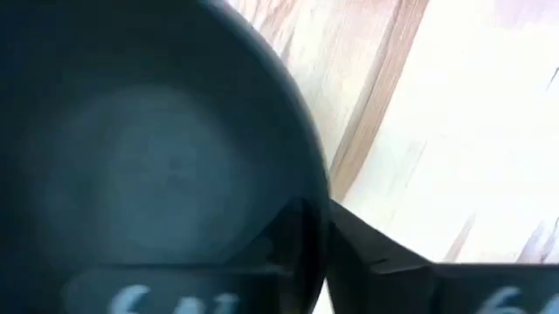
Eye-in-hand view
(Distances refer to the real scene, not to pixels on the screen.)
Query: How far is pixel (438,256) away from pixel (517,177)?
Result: Approximately 6.0 cm
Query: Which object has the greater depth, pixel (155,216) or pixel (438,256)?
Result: Pixel (438,256)
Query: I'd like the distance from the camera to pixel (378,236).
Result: Approximately 7.1 cm
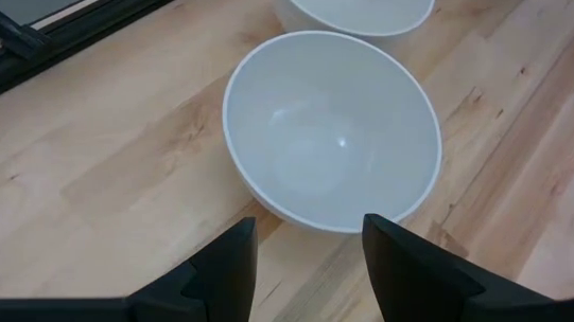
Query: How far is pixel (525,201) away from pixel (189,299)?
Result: Approximately 36.4 cm
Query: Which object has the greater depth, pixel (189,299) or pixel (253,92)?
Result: Pixel (253,92)
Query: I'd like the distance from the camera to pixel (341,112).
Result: Approximately 28.5 cm
